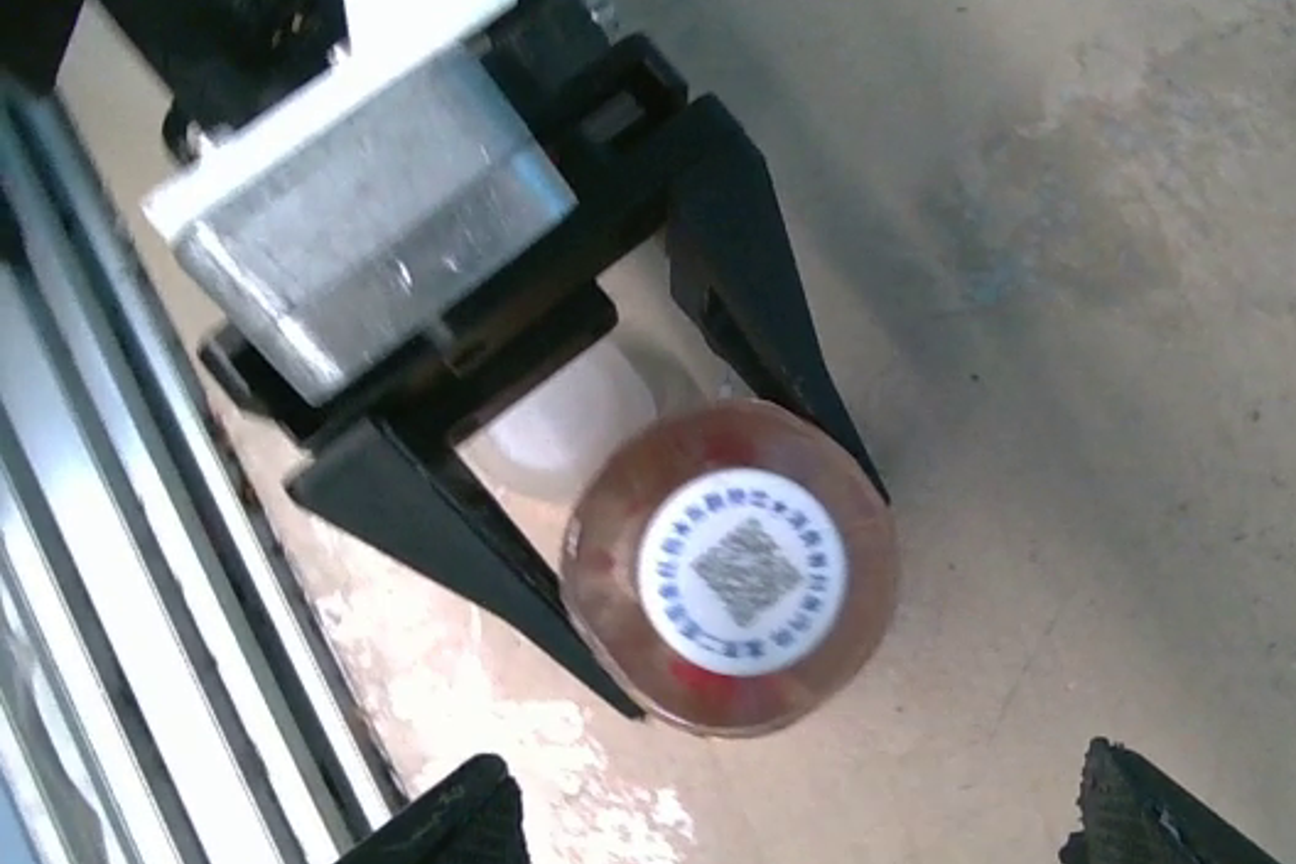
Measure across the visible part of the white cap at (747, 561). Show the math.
Real span ≈ 3.1 cm
Edges: (696, 664), (788, 479)
Apparent span = √((788 - 696)² + (664 - 479)²) = 207 px
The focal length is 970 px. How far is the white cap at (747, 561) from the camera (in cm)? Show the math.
Depth = focal length · real span / apparent span = 970 · 3.1 / 207 = 14.5 cm
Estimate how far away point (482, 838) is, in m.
0.083
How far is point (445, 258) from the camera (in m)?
0.124
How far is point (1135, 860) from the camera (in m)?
0.079
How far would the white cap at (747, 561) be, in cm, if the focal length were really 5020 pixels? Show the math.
Depth = focal length · real span / apparent span = 5020 · 3.1 / 207 = 75.2 cm
